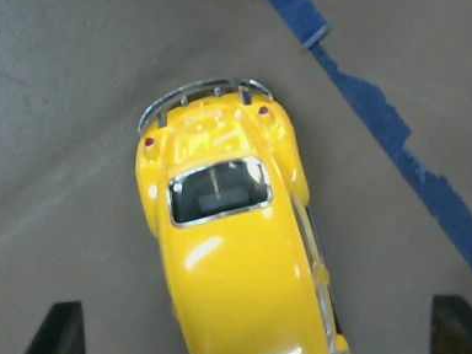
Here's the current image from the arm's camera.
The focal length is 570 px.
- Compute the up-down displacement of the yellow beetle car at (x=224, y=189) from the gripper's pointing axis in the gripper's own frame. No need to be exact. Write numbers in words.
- up: four centimetres
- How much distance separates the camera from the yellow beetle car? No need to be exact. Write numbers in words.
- fifteen centimetres
